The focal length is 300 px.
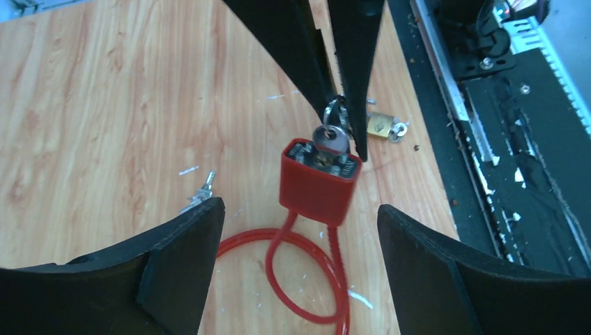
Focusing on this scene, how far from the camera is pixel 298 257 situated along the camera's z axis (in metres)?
0.321

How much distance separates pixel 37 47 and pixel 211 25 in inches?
12.91

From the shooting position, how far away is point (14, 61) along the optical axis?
52.0 centimetres

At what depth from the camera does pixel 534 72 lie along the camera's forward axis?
1.141 ft

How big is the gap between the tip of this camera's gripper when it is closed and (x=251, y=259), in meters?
0.203

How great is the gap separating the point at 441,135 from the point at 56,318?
1.213ft

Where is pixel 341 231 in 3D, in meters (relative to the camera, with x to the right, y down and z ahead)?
(0.044, 0.065, 0.323)

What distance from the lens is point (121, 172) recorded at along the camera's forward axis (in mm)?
400

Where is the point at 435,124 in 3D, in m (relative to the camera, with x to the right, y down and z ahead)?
(0.161, -0.055, 0.357)

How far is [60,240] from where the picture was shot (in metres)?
0.377

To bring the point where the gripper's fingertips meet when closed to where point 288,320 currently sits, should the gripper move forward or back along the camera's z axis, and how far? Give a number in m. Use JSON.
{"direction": "forward", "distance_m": 0.151}

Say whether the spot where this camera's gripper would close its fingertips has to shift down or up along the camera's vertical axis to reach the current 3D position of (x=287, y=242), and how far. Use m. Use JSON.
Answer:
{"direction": "down", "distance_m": 0.060}

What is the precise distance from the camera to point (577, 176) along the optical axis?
0.300 metres

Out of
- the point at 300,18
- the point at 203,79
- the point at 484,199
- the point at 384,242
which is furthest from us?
the point at 203,79

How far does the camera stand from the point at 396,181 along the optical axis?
0.333 metres

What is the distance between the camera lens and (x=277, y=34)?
91 mm

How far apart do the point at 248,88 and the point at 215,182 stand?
0.452ft

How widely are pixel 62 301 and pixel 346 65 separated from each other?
0.096 metres

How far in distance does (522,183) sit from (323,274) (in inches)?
8.94

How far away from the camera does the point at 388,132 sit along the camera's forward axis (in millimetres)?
345

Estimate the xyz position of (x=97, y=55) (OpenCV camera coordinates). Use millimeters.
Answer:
(-337, -190, 492)

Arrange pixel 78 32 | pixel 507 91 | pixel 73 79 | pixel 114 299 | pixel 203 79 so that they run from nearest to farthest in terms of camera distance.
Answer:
pixel 114 299 < pixel 507 91 < pixel 203 79 < pixel 73 79 < pixel 78 32

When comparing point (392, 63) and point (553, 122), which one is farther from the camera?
point (392, 63)

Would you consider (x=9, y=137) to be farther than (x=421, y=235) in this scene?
Yes

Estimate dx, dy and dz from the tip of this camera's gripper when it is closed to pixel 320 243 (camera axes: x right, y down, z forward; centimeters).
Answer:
(2.1, 6.0, 17.3)

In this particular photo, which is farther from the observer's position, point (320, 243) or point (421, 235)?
point (320, 243)

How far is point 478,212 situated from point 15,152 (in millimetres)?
629
